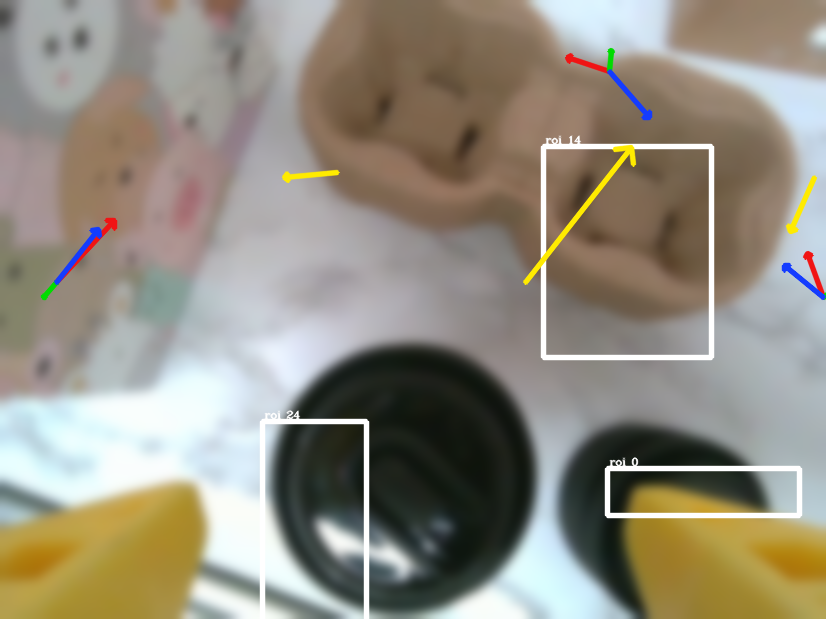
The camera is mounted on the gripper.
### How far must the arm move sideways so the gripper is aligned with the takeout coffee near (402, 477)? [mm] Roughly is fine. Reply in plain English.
Roughly 4 millimeters to the left.

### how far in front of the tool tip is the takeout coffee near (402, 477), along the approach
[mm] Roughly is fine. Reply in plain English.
51 millimeters or so.

